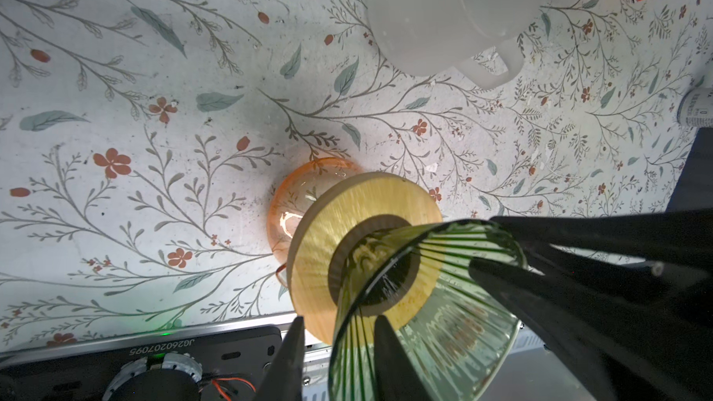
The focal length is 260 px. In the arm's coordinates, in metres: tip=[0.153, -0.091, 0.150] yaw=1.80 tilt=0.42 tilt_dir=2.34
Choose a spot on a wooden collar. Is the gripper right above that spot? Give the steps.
Wooden collar: at (316, 239)
Where the gripper would land: (336, 333)
Offset right in the image: about 0.006 m, after correcting for the viewing angle (in raw pixels, the point is left of the landing spot)
Offset up in the image: about 0.013 m
Image right, in the arm's axes = (cos(yaw), sin(yaw)) = (cos(1.80), sin(1.80)) = (-0.227, 0.974)
Image up, in the arm's axes = (-sin(yaw), cos(yaw)) = (-0.974, -0.227)
Move = offset right * image right + offset up * image up = 0.006 * (-0.227, 0.974) + 0.013 * (-0.974, -0.227) = (-0.014, 0.003) m
Goal = tip + move = (0.153, -0.091) + (-0.014, 0.003) = (0.139, -0.088) m
Distance to move = sqrt((-0.014)^2 + 0.003^2) = 0.014 m
Lined up (within 0.02 m)? 0.014 < 0.02, so yes
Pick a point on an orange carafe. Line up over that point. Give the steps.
Orange carafe: at (292, 199)
Where the gripper would land: (336, 333)
Offset right in the image: about 0.013 m, after correcting for the viewing angle (in raw pixels, the point is left of the landing spot)
Offset up in the image: about 0.006 m
Image right, in the arm's axes = (cos(yaw), sin(yaw)) = (cos(1.80), sin(1.80)) = (-0.227, 0.974)
Image up, in the arm's axes = (-sin(yaw), cos(yaw)) = (-0.974, -0.227)
Move = offset right * image right + offset up * image up = 0.013 * (-0.227, 0.974) + 0.006 * (-0.974, -0.227) = (-0.009, 0.011) m
Goal = tip + move = (0.153, -0.091) + (-0.009, 0.011) = (0.144, -0.080) m
Distance to move = sqrt((-0.009)^2 + 0.011^2) = 0.014 m
Lined up to begin with (within 0.02 m)? 0.014 < 0.02, so yes
